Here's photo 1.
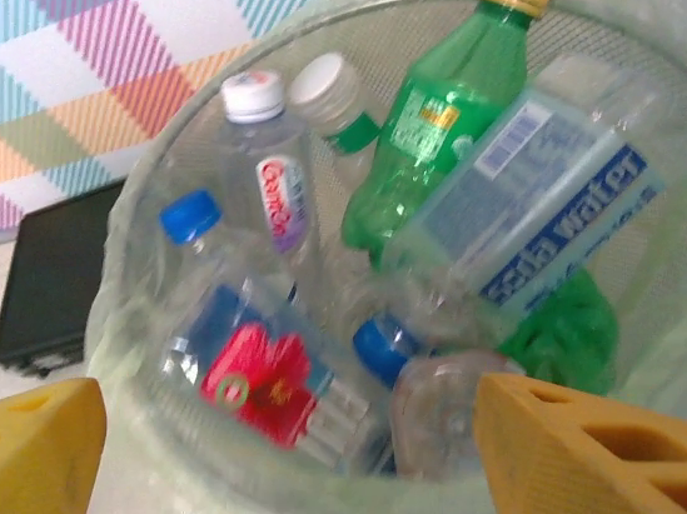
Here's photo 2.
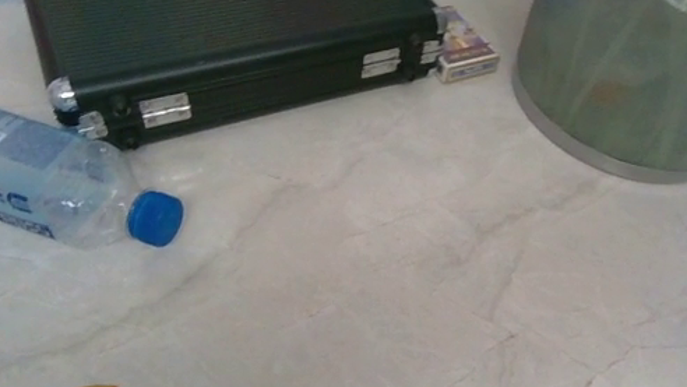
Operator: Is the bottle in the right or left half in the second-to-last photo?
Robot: right
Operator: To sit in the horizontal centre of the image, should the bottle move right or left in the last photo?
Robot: right
